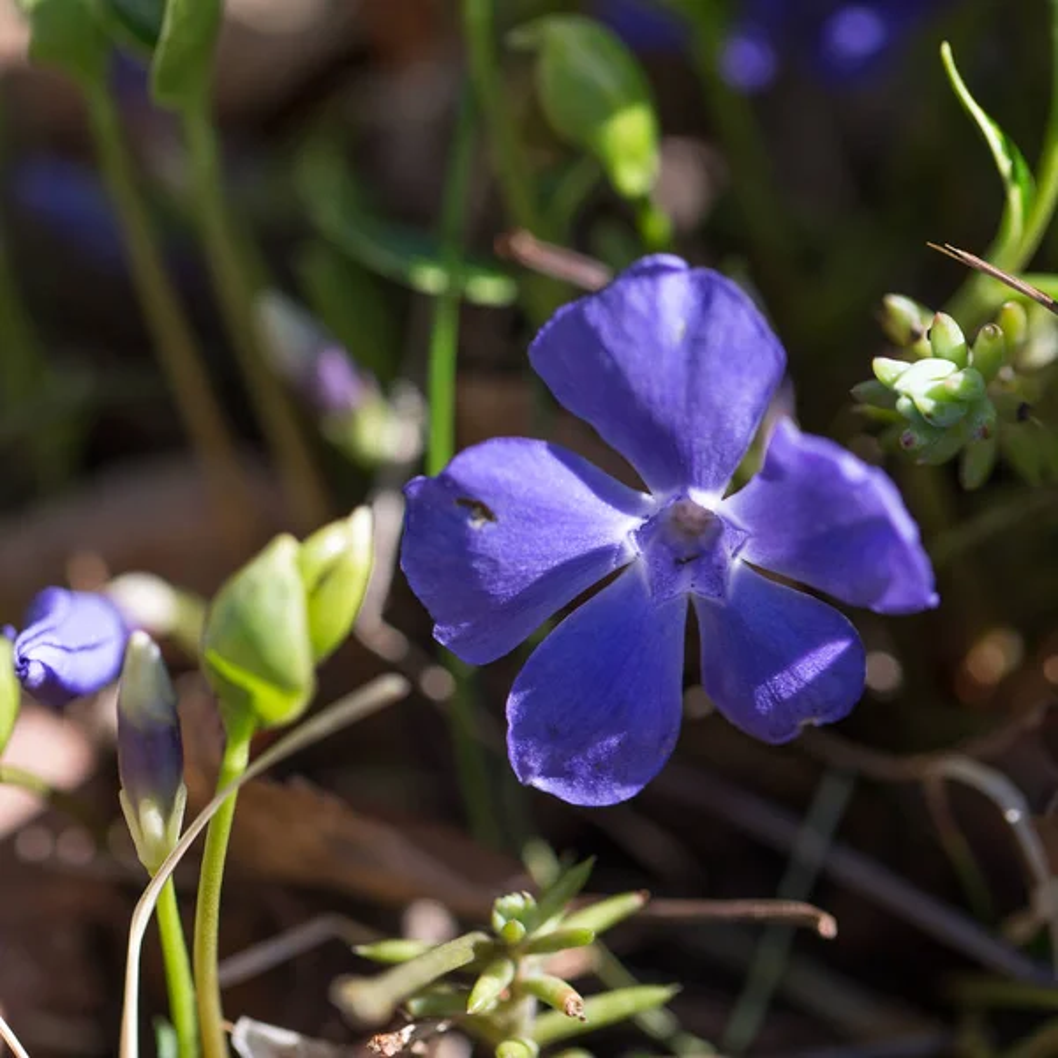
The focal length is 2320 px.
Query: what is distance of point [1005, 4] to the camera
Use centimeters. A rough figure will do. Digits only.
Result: 20
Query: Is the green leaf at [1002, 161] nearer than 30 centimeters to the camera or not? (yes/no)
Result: yes
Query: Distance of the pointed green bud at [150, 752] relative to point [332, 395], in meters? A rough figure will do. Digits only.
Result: 0.05
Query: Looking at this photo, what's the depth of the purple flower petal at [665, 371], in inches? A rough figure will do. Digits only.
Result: 5
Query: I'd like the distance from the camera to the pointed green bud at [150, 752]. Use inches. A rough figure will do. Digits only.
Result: 5
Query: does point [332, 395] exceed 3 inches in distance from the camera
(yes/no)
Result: yes
